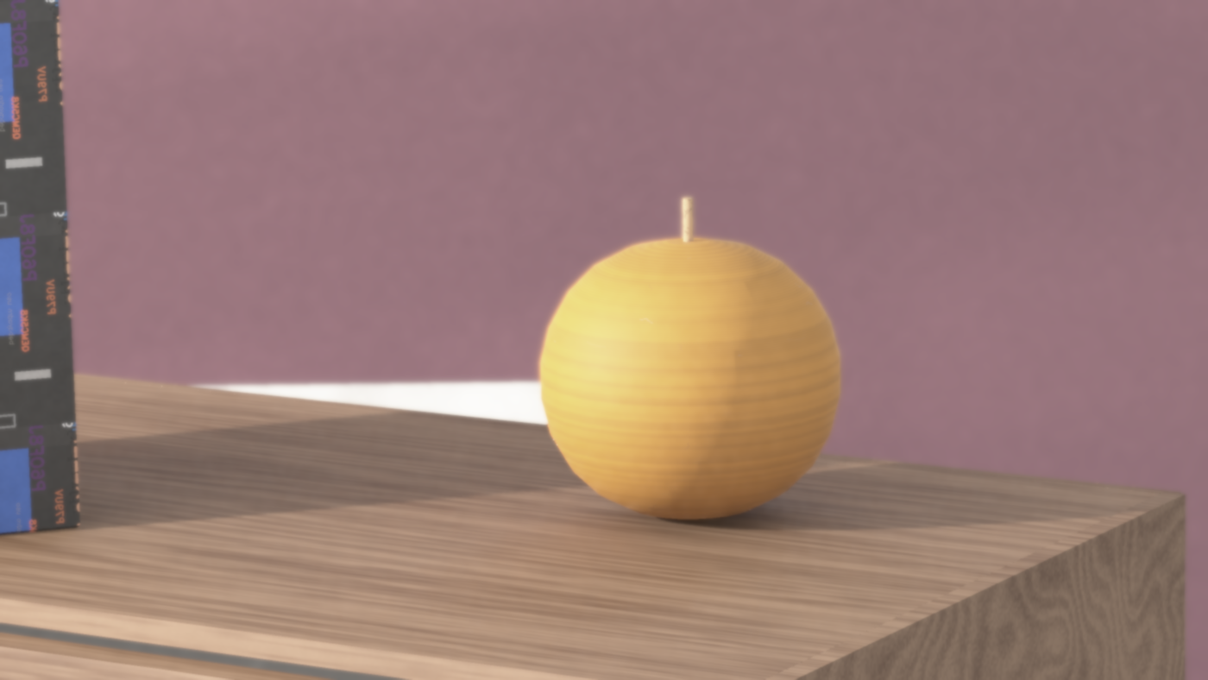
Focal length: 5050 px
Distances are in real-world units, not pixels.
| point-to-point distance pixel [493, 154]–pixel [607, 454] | 3.52 meters |
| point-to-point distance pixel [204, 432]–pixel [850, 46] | 3.72 meters |
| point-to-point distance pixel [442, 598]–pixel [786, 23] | 3.83 meters |
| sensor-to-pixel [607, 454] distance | 1.17 meters |
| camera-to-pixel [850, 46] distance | 4.98 meters |
